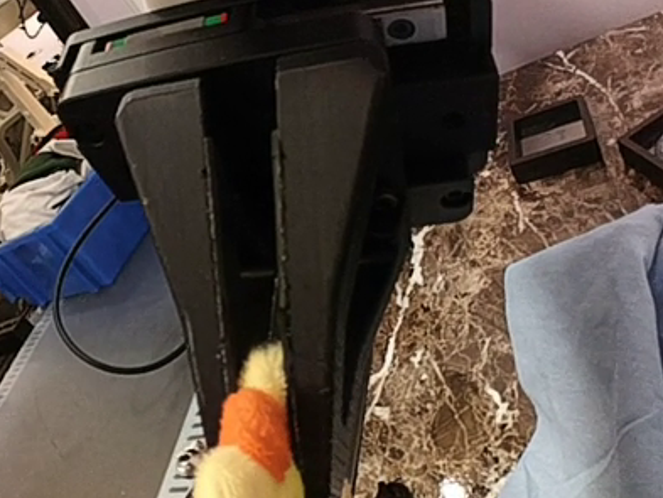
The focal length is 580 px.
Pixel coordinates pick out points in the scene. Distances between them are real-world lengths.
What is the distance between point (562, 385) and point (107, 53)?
202mm

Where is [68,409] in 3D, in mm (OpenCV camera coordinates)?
(-255, 160, 511)

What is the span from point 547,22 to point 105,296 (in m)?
0.592

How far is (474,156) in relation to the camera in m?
0.138

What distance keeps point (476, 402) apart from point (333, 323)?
235 mm

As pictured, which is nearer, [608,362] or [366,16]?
[366,16]

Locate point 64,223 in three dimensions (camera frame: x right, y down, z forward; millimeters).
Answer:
(-316, -28, 636)

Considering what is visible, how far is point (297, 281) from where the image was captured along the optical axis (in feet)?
0.311

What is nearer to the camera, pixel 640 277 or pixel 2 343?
pixel 640 277

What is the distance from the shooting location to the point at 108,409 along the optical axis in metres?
0.477

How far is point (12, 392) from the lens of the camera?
0.604 m

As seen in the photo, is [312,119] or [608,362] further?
[608,362]

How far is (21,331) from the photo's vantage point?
701 mm

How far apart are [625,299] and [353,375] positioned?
124 mm

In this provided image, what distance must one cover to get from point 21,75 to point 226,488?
4.405 ft

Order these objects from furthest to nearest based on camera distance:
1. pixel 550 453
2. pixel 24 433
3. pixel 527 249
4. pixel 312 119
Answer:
pixel 24 433
pixel 527 249
pixel 550 453
pixel 312 119

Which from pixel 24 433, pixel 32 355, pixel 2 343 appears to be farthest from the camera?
pixel 2 343

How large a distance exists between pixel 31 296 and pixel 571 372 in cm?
74.2

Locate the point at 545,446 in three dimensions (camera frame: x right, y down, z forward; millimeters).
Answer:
(99, 91, 244)

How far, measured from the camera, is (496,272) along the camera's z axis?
368 millimetres

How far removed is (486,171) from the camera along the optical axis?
457 millimetres

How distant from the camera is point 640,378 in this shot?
16.8 centimetres

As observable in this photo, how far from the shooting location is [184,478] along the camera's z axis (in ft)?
1.203
